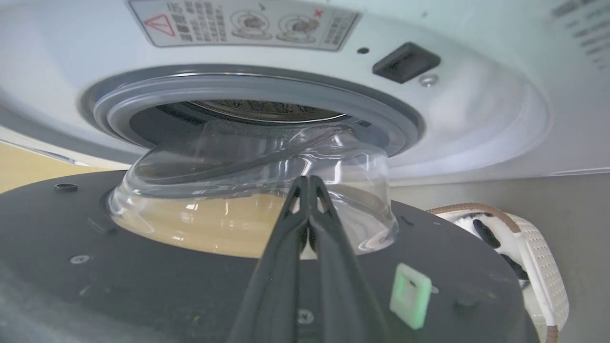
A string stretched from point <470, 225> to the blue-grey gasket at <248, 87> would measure 0.440 m.
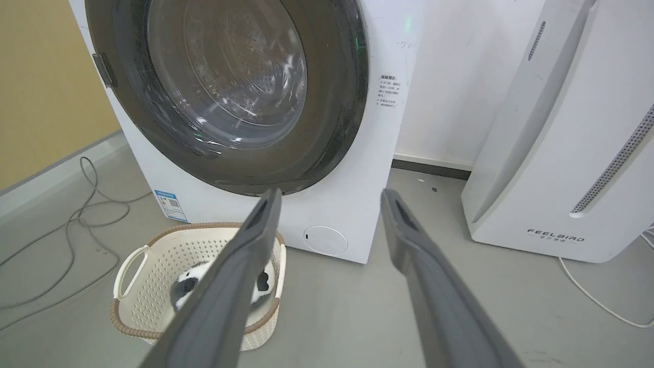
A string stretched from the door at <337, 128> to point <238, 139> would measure 0.242 m.
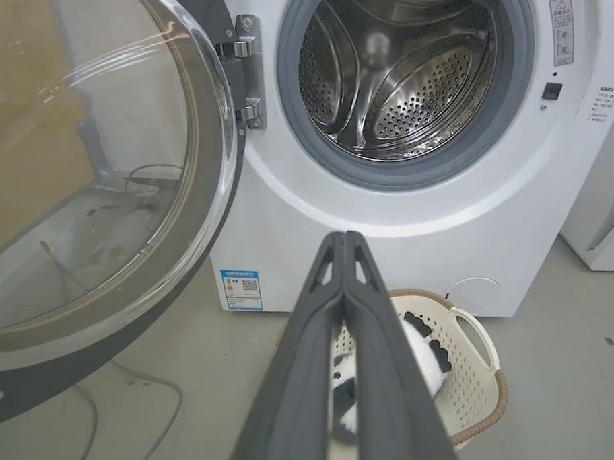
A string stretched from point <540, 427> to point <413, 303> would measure 0.294 m.
